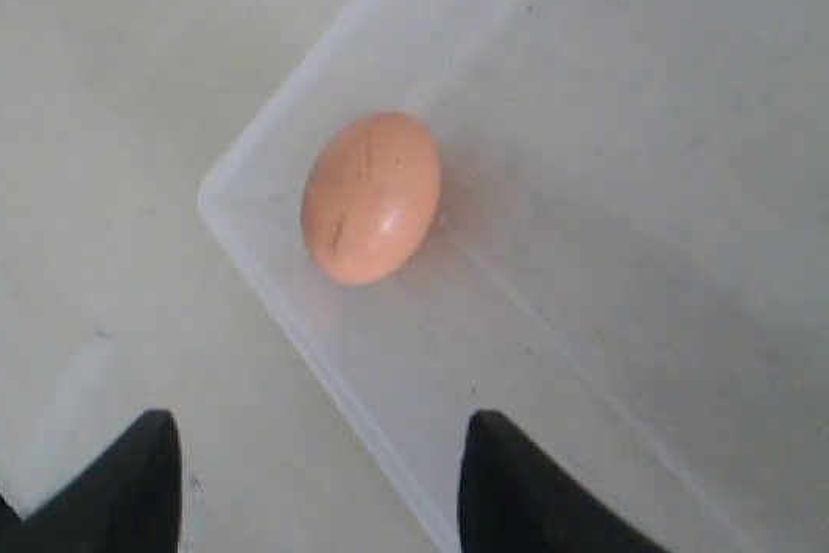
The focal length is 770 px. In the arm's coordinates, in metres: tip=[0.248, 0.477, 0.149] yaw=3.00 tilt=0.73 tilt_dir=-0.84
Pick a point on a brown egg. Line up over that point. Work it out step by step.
Brown egg: at (370, 200)
Where the gripper would land: (572, 403)
Gap right in the image ≈ -0.046 m
Gap up in the image ≈ 0.059 m
Image right, in the arm's axes = (cos(yaw), sin(yaw)) = (cos(3.00), sin(3.00)) = (-0.990, 0.141)
Image up, in the arm's axes = (-sin(yaw), cos(yaw)) = (-0.141, -0.990)
Move = gap right * image right + gap up * image up = -0.046 * (-0.990, 0.141) + 0.059 * (-0.141, -0.990) = (0.037, -0.065) m
New position = tip + move = (0.248, 0.477) + (0.037, -0.065) = (0.285, 0.412) m
Length of the move = sqrt(0.037^2 + (-0.065)^2) = 0.075 m
Lined up to begin with (within 0.02 m)? 0.075 >= 0.02, so no
